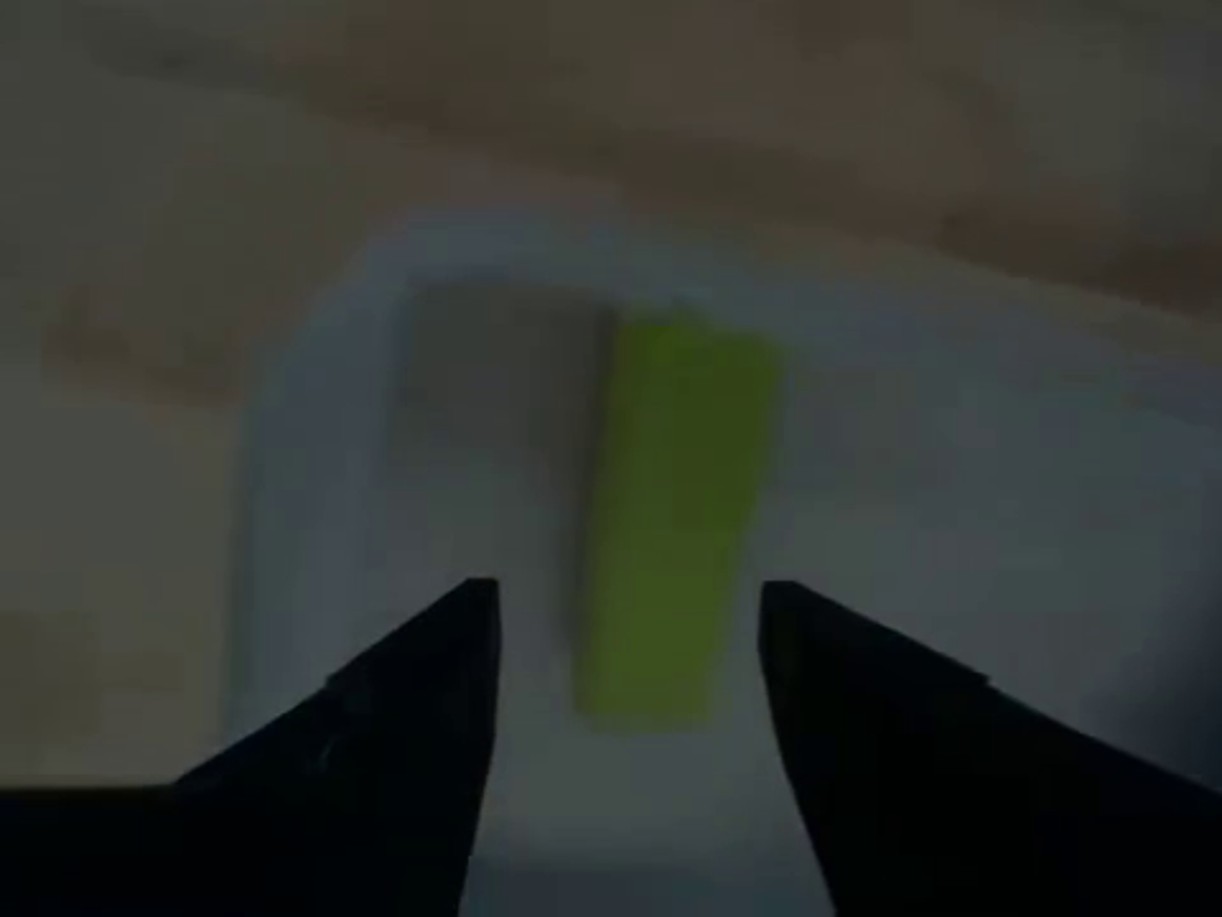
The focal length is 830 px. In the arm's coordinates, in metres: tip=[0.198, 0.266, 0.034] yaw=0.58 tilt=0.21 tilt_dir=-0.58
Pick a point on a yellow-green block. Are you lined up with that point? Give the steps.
Yellow-green block: pixel (683, 459)
Going straight down, the gripper lands at: (601, 460)
Offset right in the image ~ 0.014 m
Offset up in the image ~ -0.001 m
Image right, in the arm's axes = (cos(yaw), sin(yaw)) = (cos(0.58), sin(0.58)) = (0.836, 0.548)
Image up, in the arm's axes = (-sin(yaw), cos(yaw)) = (-0.548, 0.836)
Move = offset right * image right + offset up * image up = 0.014 * (0.836, 0.548) + (-0.001) * (-0.548, 0.836) = (0.012, 0.007) m
Goal = tip + move = (0.198, 0.266) + (0.012, 0.007) = (0.210, 0.273) m
Distance to move = sqrt(0.012**2 + 0.007**2) = 0.014 m
Lined up (within 0.02 m)? 0.014 < 0.02, so yes
